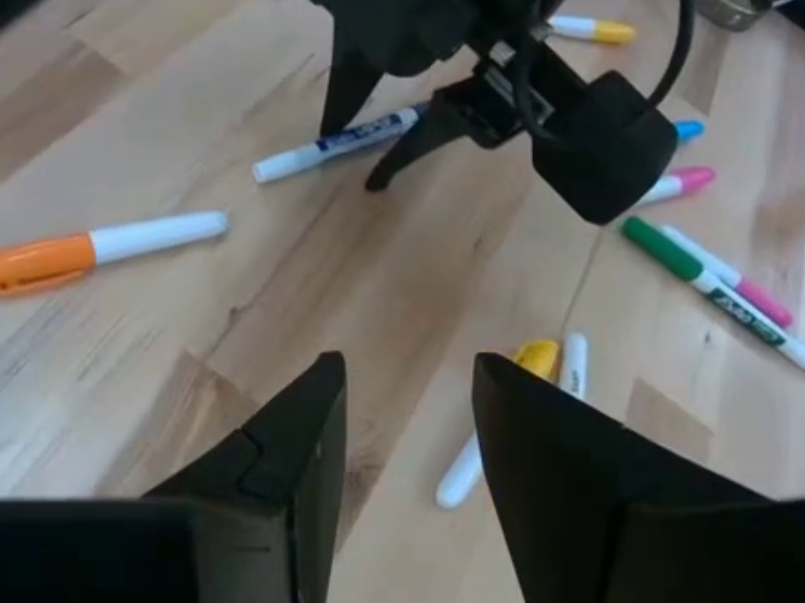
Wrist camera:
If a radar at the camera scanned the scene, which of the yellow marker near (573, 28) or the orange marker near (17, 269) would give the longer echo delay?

the yellow marker

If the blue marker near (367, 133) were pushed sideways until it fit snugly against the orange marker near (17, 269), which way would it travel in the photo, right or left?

left

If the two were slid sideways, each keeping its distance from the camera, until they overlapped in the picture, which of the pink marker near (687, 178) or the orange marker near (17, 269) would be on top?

the orange marker

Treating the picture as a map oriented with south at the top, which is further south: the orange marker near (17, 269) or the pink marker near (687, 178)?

the pink marker

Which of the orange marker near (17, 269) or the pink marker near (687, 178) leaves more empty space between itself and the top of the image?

the orange marker

